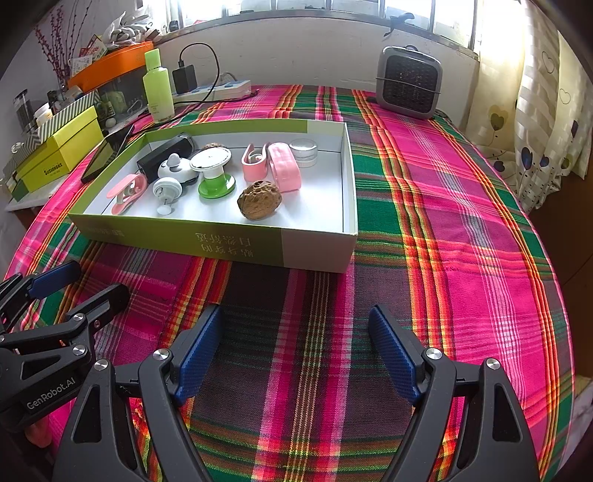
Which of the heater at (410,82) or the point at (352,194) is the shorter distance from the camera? I'd say the point at (352,194).
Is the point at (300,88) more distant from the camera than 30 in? no
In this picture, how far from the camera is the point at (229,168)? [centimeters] 20.3 cm from the camera.
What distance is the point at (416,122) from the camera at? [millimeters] Approximately 315 mm.
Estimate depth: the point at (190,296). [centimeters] Its depth is about 12.7 cm.
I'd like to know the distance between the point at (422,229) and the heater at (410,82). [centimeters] 31.4 cm
